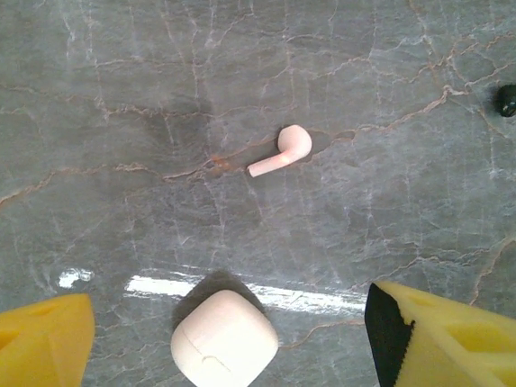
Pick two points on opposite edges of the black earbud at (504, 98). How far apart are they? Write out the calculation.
Real span ≈ 1.6 cm
Opposite edges: (504, 85), (504, 116)
Span in pixels = 116 - 85 = 31 px
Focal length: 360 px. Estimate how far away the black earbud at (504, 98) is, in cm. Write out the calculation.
Depth = focal length * real span / span in pixels = 360 * 1.6 / 31 = 18.6 cm
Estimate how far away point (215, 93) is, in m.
0.168
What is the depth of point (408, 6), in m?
0.174
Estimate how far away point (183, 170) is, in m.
0.170
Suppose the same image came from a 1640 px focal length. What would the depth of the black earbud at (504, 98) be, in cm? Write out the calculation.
Depth = focal length * real span / span in pixels = 1640 * 1.6 / 31 = 84.6 cm
